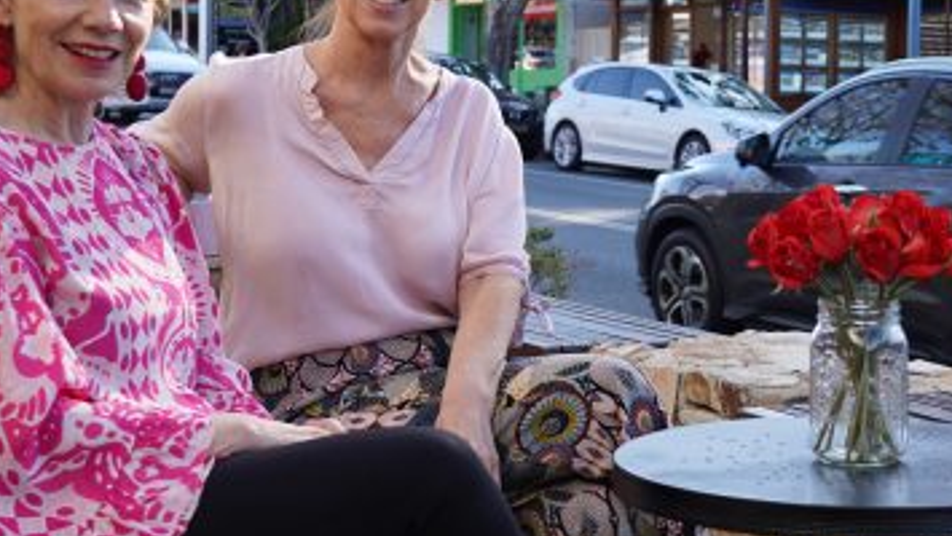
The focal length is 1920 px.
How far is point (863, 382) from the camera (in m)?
3.13
